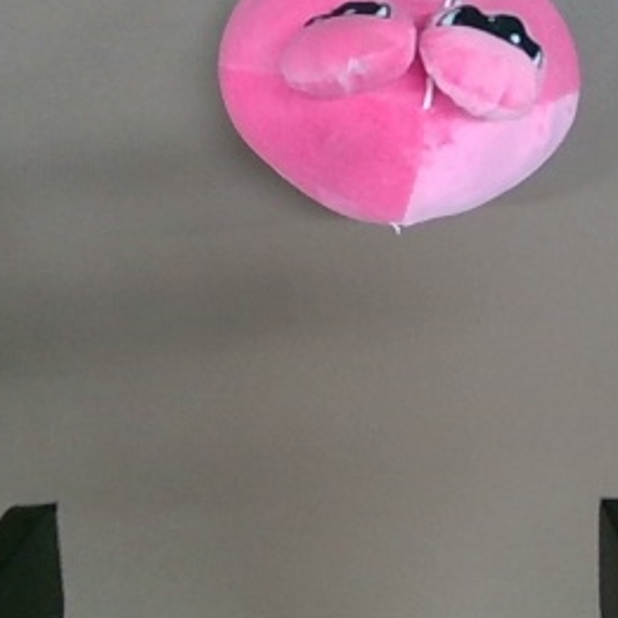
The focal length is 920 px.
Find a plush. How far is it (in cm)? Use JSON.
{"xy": [398, 72], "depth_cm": 38.6}
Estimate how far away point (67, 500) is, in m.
0.616
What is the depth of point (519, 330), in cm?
59.2
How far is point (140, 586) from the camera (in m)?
0.627
